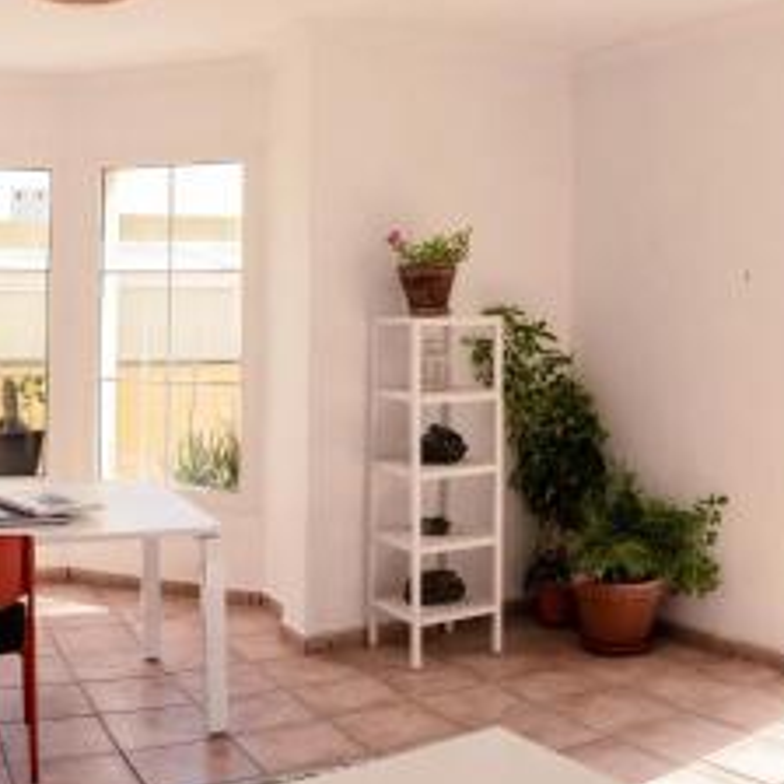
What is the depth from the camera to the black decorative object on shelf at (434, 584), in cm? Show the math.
Edge pixels: (403, 586), (466, 586)
Actual size parallel to the image plane ≈ 28.1 cm
Apparent size = 466 − 403 = 63 px
Focal length ≈ 1060 px
Distance from the camera = focal length × actual size ÷ apparent size = 1060 × 28.1 ÷ 63 = 472.8 cm
